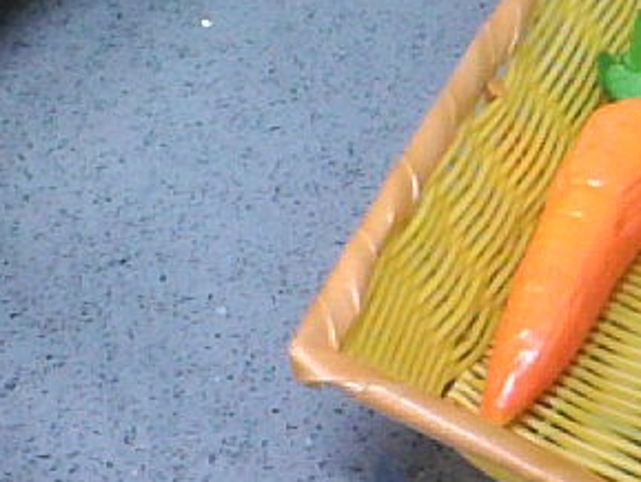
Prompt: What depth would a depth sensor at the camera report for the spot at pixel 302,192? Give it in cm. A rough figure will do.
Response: about 44 cm

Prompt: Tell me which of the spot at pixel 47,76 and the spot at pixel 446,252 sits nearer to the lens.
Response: the spot at pixel 446,252

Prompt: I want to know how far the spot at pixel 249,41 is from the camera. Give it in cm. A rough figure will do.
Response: about 50 cm

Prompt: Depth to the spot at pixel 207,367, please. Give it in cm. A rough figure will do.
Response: about 38 cm

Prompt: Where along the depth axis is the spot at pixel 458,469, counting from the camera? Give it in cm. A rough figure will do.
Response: about 35 cm

